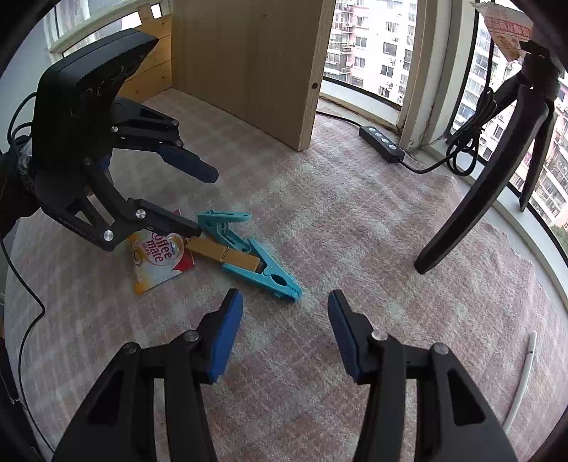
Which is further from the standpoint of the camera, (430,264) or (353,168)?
(353,168)

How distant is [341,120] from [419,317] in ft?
0.83

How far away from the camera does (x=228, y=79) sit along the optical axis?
0.25 metres

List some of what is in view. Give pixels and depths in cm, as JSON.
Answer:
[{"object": "flat Coffee-mate sachet", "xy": [158, 258], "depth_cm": 15.7}]

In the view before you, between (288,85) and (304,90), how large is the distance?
24 mm

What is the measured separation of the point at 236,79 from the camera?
0.774ft

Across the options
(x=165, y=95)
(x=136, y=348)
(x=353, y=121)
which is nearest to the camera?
(x=136, y=348)

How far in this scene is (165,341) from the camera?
12.4cm

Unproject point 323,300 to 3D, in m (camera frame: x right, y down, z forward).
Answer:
(0.025, 0.041, 0.136)

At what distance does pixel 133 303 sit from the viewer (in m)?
0.14

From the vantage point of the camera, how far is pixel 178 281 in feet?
0.49

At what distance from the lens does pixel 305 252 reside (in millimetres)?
156

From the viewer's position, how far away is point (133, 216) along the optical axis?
0.383ft

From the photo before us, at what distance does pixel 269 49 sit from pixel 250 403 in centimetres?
30.6

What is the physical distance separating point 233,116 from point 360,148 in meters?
0.19

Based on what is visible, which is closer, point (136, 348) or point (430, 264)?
point (136, 348)

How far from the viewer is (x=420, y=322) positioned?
12.0 centimetres

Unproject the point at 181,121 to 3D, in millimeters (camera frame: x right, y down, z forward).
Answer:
(-175, -195, 302)
